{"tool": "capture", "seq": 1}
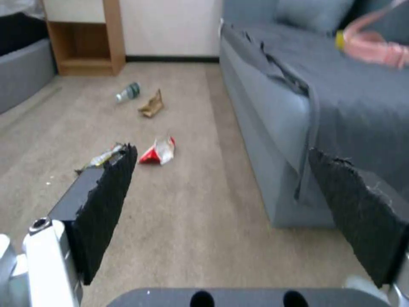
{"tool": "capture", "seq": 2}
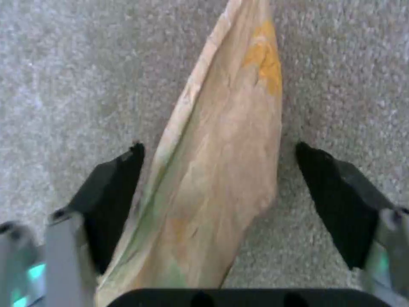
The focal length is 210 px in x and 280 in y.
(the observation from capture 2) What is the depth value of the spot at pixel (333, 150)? 0.12 m
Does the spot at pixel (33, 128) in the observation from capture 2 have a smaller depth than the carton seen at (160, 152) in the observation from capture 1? Yes
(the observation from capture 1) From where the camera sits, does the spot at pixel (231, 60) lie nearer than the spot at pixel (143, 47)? Yes
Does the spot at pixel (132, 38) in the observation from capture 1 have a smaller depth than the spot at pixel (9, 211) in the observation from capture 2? No
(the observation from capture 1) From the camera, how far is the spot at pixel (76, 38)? 1.62 m
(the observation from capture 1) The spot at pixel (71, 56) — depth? 1.57 m
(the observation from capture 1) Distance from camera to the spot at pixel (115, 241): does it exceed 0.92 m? No
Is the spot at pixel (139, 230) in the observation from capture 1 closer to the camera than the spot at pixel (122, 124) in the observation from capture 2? No
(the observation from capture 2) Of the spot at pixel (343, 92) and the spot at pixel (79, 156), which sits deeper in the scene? The spot at pixel (79, 156)
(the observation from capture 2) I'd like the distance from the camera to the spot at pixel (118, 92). 0.13 m
